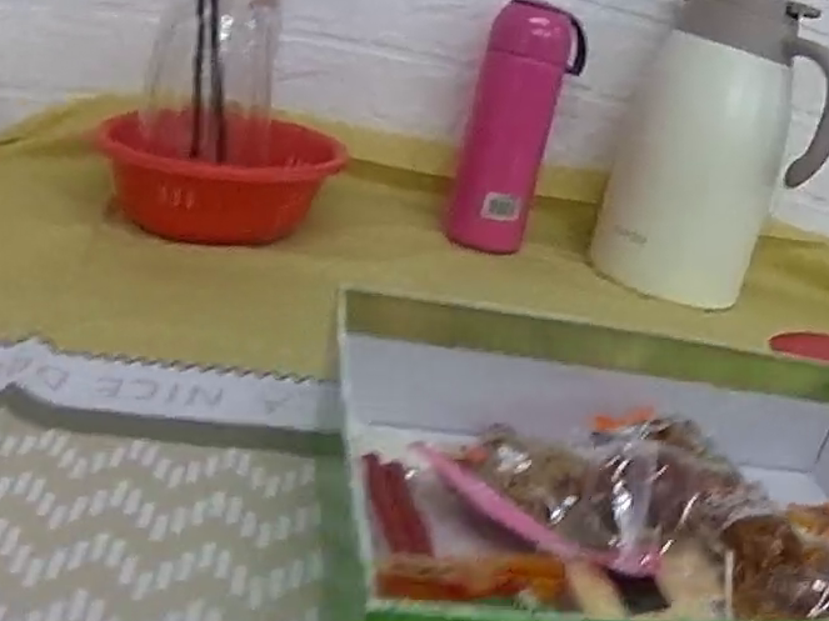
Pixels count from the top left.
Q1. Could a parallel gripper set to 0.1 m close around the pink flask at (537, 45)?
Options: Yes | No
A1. Yes

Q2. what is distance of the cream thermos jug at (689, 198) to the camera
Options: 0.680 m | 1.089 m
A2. 0.680 m

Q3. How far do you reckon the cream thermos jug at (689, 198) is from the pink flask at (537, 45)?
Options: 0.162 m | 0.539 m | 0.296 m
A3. 0.162 m

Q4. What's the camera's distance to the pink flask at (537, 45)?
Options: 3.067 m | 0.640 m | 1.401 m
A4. 0.640 m

